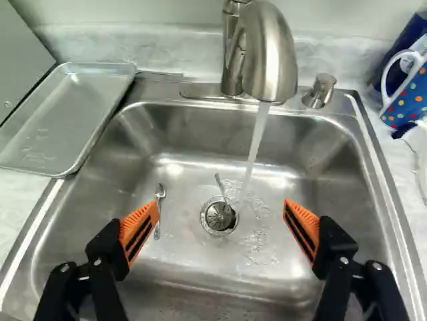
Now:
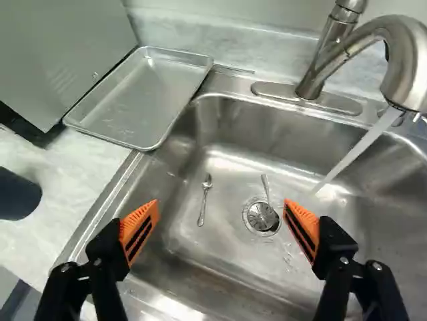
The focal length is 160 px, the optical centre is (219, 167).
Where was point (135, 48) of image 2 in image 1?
[54, 66]
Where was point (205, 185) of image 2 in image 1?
[159, 196]
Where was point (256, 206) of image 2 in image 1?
[214, 206]
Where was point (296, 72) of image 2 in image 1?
[220, 69]
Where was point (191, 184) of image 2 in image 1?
[142, 198]
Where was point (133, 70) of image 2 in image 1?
[53, 90]
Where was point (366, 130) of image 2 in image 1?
[292, 116]
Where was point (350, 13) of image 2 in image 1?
[239, 5]
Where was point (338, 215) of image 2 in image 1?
[291, 199]
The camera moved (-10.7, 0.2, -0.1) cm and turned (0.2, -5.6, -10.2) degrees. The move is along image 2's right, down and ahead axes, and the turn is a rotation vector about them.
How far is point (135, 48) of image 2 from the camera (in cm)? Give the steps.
In image 1: (54, 66)
Lens distortion: too large to triangulate
Estimated depth ≈ 45.5 cm
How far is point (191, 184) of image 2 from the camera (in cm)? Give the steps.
In image 1: (142, 198)
Lens distortion: small
With the camera's turn undone = (142, 198) rotated by (-0.2, 5.6, 10.2) degrees = (156, 185)
Shift in x = 156 − 191 = -35 px
Pixels from centre = 156 − 219 = -63 px
Depth = (focal length × move right − pixels from centre × move ahead) ÷ shift = (160 × (-10.7) − (-63) × (-0.1)) ÷ (-35) = (-1712 − 6.3) ÷ (-35) = -1718.3 ÷ (-35) = 49.1 cm
